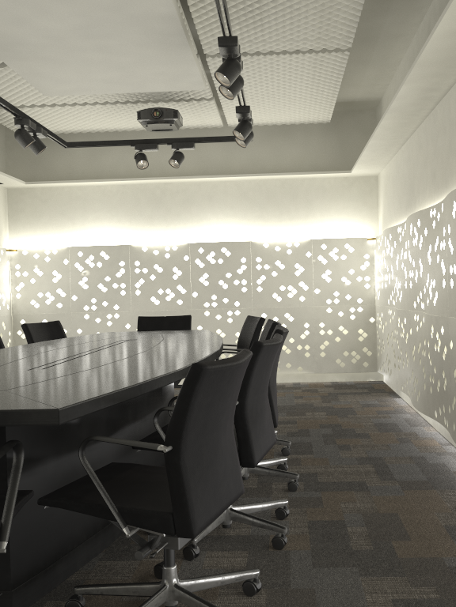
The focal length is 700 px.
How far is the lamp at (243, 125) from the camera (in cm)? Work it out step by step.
Edge pixels: (244, 105), (243, 141)
Real size ≈ 22.4 cm
Size in the image = √((244 - 243)² + (141 - 105)²) = 36 px
Depth = focal length · real size / size in the image = 700 · 22.4 / 36 = 435.6 cm
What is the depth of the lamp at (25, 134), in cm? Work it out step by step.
Edge pixels: (14, 116), (30, 144)
Real size ≈ 20.9 cm
Size in the image = √((30 - 14)² + (144 - 116)²) = 32 px
Depth = focal length · real size / size in the image = 700 · 20.9 / 32 = 457.2 cm
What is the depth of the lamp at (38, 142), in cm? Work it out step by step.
Edge pixels: (30, 131), (43, 150)
Real size ≈ 15.9 cm
Size in the image = √((43 - 30)² + (150 - 131)²) = 23 px
Depth = focal length · real size / size in the image = 700 · 15.9 / 23 = 483.9 cm
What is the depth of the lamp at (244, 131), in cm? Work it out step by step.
Edge pixels: (243, 119), (243, 147)
Real size ≈ 18.9 cm
Size in the image = 147 - 119 = 28 px
Depth = focal length · real size / size in the image = 700 · 18.9 / 28 = 472.5 cm
